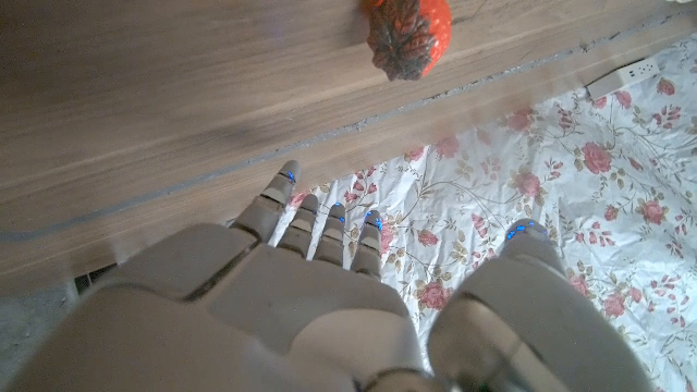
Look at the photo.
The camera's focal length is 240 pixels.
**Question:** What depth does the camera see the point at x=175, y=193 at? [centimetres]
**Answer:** 25.4

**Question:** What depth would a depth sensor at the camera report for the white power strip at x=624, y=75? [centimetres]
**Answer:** 62.1

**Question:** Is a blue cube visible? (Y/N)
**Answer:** N.

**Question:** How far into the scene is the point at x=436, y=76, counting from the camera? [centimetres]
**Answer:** 24.2

